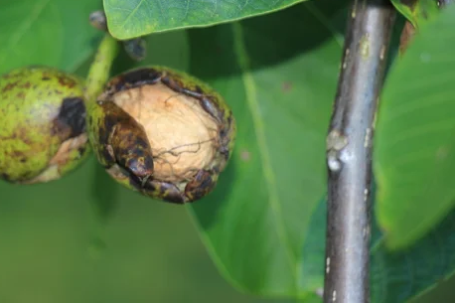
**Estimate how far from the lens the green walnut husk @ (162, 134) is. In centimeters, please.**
The depth is 41.8 centimetres.

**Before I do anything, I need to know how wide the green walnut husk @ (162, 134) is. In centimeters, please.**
4.7 centimetres or so.

